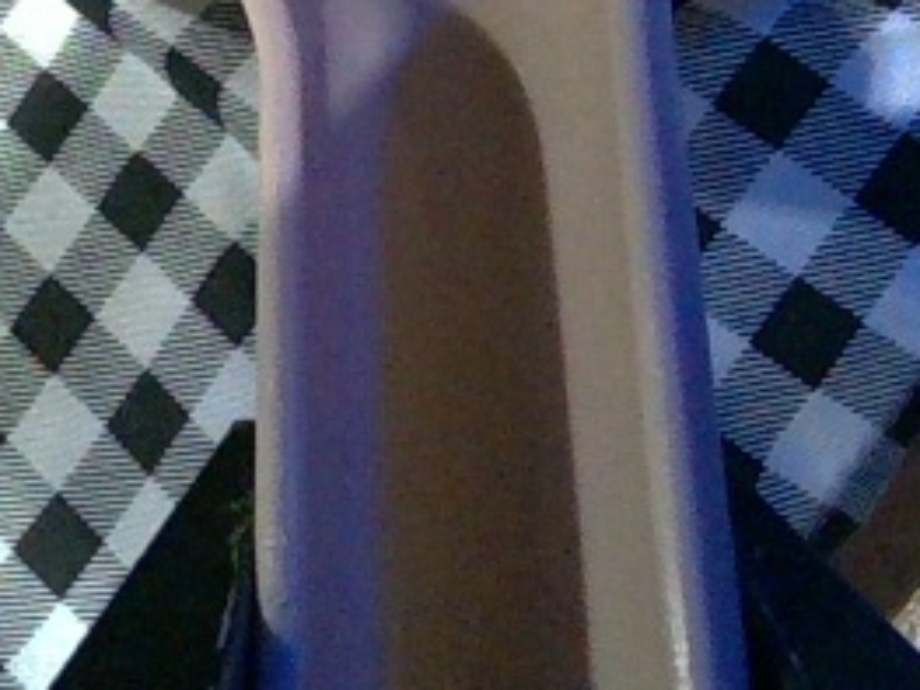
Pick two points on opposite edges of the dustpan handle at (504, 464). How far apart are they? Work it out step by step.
Physical size ≈ 2.7 cm
Opposite edges: (262, 470), (720, 459)
Apparent size = √((720 - 262)² + (470 - 459)²) = 458 px
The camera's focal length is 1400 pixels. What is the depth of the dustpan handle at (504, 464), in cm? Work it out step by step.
Depth = focal length · physical size / apparent size = 1400 · 2.7 / 458 = 8.3 cm
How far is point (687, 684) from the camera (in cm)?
7.6
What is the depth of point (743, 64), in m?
0.164
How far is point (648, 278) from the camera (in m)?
0.083
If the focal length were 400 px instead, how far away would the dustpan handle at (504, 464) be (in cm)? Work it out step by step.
Depth = focal length · physical size / apparent size = 400 · 2.7 / 458 = 2.4 cm
